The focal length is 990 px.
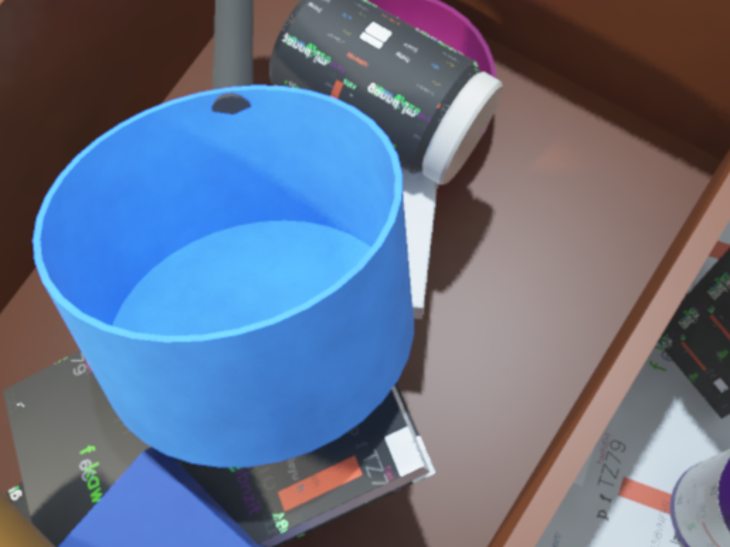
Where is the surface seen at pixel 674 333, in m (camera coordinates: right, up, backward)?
(0.198, -0.039, -0.642)

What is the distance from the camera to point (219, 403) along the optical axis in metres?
0.421

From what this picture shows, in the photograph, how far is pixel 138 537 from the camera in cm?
49.1

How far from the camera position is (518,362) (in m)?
0.679

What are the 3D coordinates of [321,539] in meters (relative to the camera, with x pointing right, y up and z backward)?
(-0.029, -0.175, -0.654)

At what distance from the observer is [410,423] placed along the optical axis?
0.537 meters

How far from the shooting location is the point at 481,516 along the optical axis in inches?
25.66

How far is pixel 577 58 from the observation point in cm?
70.5

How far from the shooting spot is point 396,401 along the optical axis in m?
0.517

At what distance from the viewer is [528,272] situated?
2.287ft

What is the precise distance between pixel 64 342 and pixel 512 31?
0.397 metres

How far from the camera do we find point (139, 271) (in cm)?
54.3

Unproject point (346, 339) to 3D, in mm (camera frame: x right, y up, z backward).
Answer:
(-8, -28, -423)
